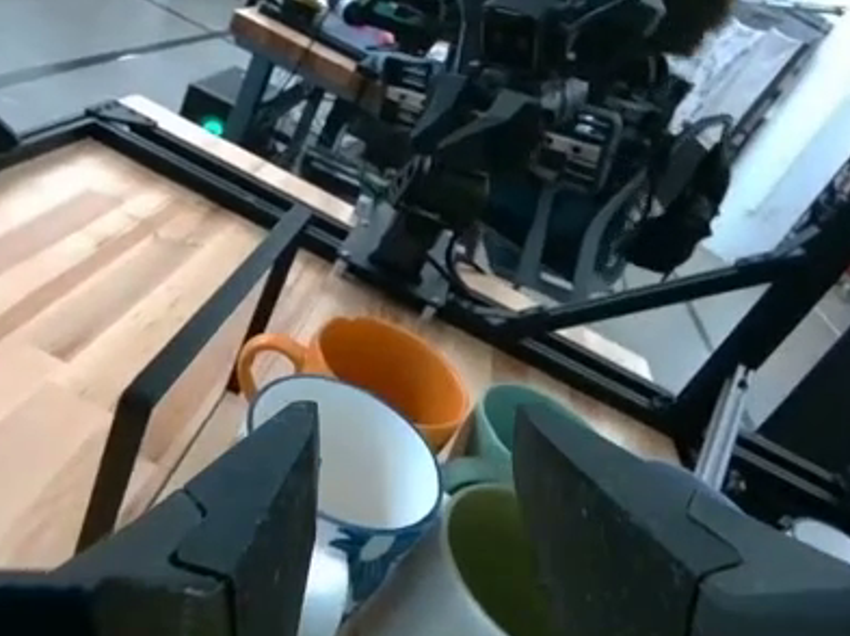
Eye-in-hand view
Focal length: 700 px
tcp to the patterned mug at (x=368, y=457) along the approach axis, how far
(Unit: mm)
Around 169mm to go.
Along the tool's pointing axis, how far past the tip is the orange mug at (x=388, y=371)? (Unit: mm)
About 272mm, forward only.
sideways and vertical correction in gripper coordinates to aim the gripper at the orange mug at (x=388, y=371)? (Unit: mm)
It's 4mm to the right and 113mm down in the gripper's frame.
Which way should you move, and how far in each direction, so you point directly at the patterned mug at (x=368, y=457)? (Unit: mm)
Shift 8mm to the left and 108mm down.
